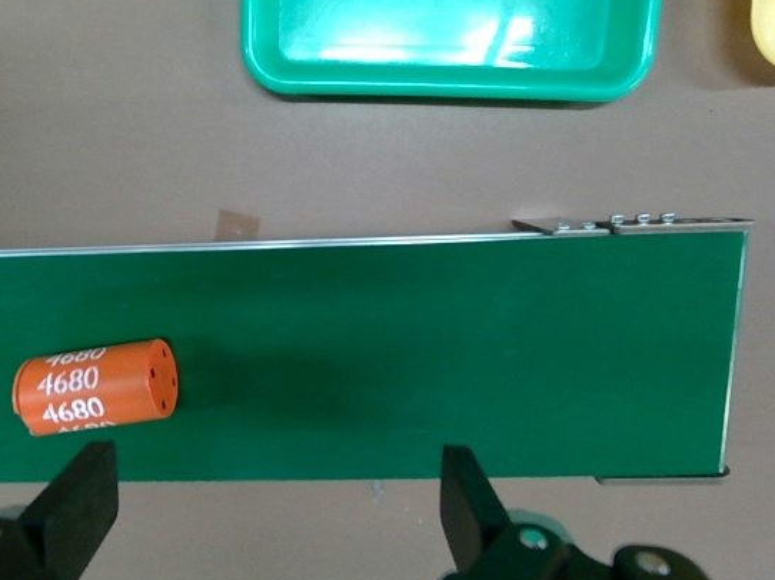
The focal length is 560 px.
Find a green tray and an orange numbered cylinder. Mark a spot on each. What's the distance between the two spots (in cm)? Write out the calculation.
Green tray: at (392, 5), depth: about 35.6 cm
Orange numbered cylinder: at (125, 383), depth: about 29.6 cm
Gap in the image plane: about 27.6 cm
Depth gap = 35.6 - 29.6 = 6.0 cm
Distance = sqrt(gap in the image plane^2 + depth gap^2) = sqrt(27.6^2 + 6.0^2) = 28.2 cm
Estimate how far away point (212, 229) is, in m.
0.389
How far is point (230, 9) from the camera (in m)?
0.361
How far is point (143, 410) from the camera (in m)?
0.299
